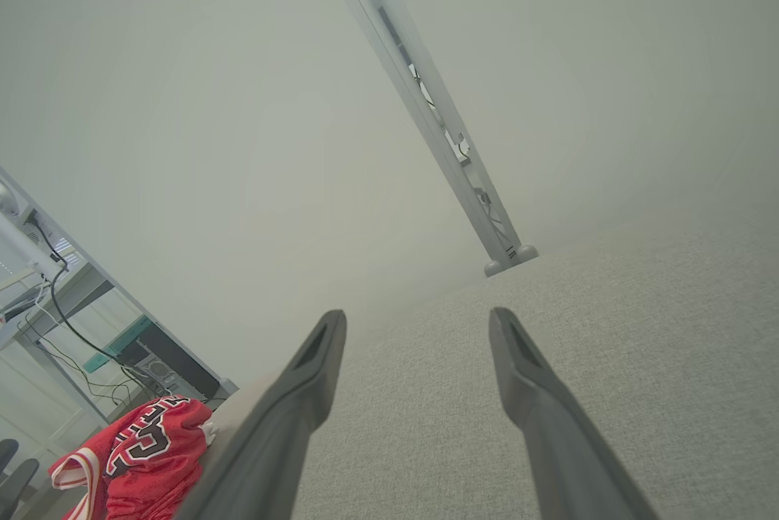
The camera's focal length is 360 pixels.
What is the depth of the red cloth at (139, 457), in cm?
39.5
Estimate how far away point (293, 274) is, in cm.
88.1
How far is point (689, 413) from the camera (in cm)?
19.2
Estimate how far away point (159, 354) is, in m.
1.686
